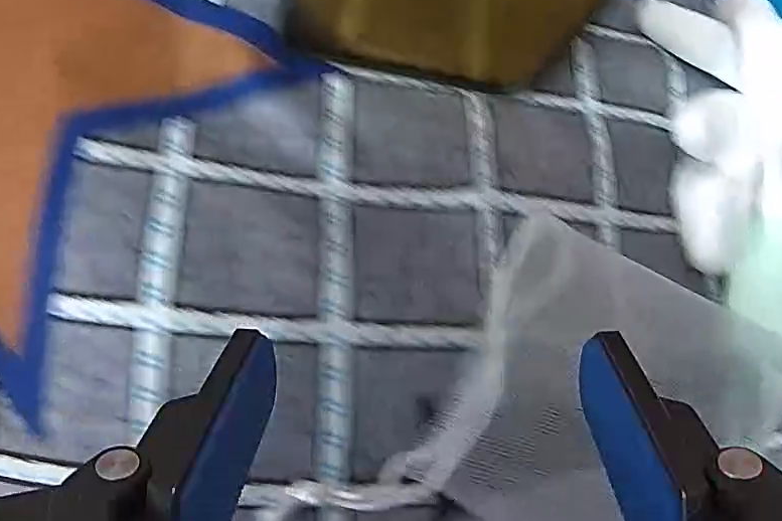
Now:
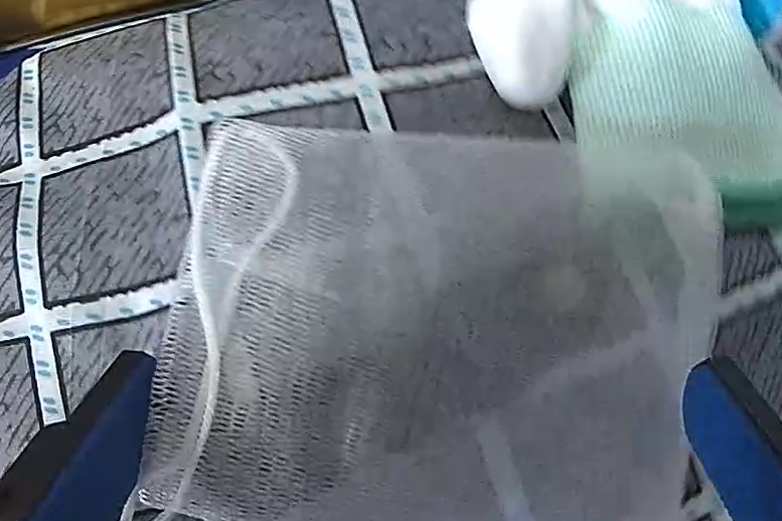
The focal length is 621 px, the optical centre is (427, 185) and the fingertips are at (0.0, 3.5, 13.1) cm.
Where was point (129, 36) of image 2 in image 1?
[433, 99]
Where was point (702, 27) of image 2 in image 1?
out of view
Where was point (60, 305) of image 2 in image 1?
[362, 322]
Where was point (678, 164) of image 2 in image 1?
out of view
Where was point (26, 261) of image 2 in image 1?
[331, 274]
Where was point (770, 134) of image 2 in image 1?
out of view
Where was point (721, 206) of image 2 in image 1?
out of view
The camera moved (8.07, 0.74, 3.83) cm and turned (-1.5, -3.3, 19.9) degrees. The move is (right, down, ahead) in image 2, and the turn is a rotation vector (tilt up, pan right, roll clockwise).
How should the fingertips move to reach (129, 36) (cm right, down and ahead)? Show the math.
Match in image 1: (433, 99)
Lens distortion: too large to triangulate
Depth: about 14.4 cm
Right of the camera: about -7.7 cm
Down from the camera: about -3.8 cm
Offset = (right, down, depth) - fingertips = (-7.7, -3.8, 14.4) - (0.0, 3.5, 13.1) = (-7.7, -7.3, 1.3) cm
Would closing now pinch that exact spot? no
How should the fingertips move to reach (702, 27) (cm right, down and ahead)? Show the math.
Match in image 1: out of view, so can't triangulate
Depth: about 14.7 cm
Right of the camera: about 7.2 cm
Down from the camera: about -4.1 cm
Offset = (right, down, depth) - fingertips = (7.2, -4.1, 14.7) - (0.0, 3.5, 13.1) = (7.2, -7.6, 1.6) cm
Would closing now pinch that exact spot? no
